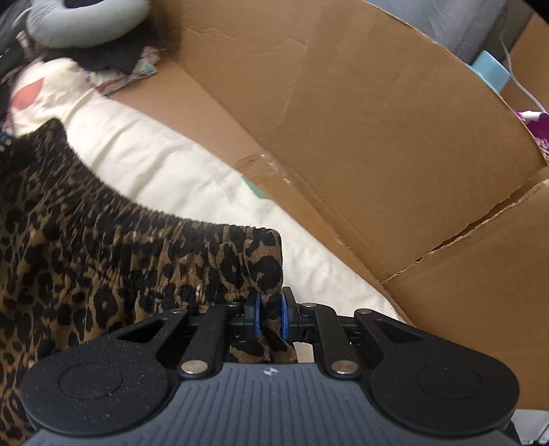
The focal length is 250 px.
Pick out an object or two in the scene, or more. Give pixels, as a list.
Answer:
- garment (120, 257)

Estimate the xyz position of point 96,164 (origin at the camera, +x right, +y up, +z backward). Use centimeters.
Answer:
(-17.8, 7.1, -21.4)

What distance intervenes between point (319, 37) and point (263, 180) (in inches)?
6.43

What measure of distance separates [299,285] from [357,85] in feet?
0.59

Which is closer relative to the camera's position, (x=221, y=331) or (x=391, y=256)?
(x=221, y=331)

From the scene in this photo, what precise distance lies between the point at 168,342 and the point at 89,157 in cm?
24.5

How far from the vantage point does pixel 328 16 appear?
0.17 meters

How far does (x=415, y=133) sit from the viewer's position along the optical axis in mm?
155

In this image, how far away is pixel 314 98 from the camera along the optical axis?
0.782 feet

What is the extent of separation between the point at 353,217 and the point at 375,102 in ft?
0.37

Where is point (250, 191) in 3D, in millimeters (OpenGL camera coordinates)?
(-18, 40, -239)

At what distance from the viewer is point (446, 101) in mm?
122

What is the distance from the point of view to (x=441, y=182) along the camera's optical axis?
14.7 cm

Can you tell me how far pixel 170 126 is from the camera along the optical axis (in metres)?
0.26

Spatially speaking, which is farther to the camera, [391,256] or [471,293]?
[391,256]

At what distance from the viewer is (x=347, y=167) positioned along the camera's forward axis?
232mm

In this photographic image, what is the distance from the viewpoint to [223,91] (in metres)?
0.33
